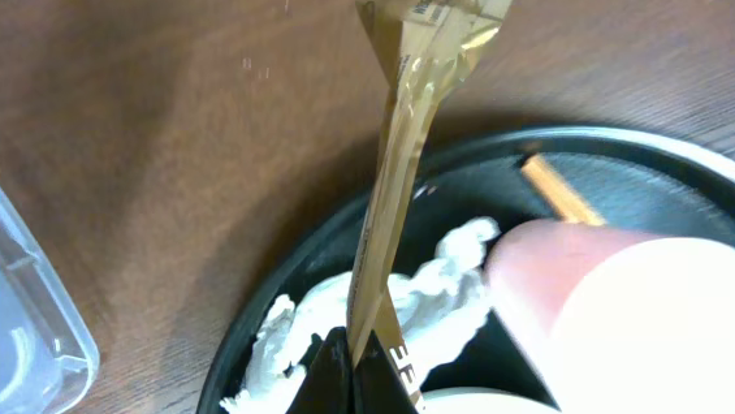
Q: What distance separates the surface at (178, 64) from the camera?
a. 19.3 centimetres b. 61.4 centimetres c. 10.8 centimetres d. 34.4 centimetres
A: a
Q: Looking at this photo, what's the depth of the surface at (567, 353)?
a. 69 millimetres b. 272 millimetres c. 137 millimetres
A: c
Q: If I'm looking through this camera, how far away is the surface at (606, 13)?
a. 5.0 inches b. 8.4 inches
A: b
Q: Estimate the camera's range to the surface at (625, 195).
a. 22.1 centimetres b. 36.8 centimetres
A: a
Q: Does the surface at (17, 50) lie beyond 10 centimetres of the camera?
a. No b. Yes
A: b
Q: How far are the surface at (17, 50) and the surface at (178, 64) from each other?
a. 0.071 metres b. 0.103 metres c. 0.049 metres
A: a
